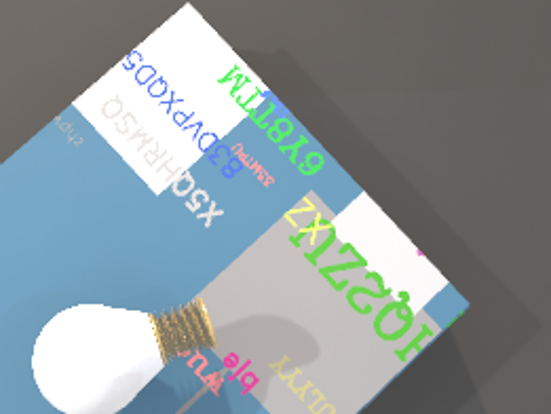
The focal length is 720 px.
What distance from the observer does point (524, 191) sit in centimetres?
28.7

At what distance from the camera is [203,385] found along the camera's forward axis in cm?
22.8

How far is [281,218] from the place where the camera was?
0.800ft

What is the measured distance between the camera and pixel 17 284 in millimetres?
226
